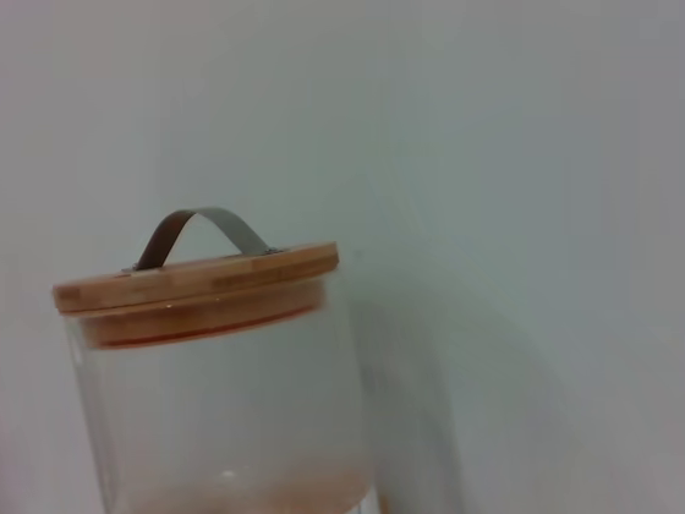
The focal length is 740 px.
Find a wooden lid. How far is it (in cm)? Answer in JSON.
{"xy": [231, 274], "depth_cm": 35.0}
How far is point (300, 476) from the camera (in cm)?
38.7
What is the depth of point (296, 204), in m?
0.523
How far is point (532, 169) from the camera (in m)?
0.405
